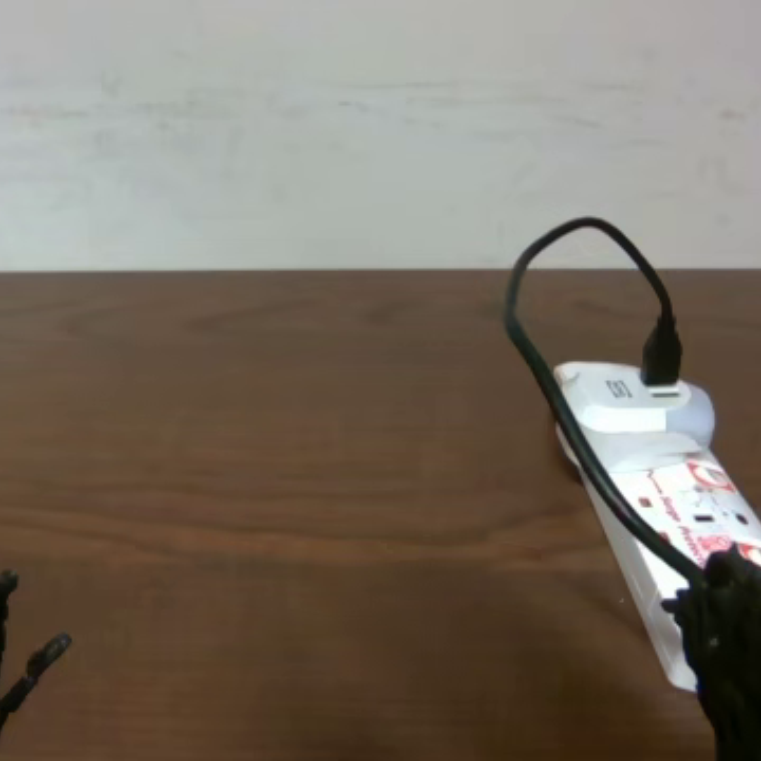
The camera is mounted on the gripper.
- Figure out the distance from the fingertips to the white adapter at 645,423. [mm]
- 281 mm
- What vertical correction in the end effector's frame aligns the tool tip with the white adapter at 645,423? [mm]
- down by 87 mm
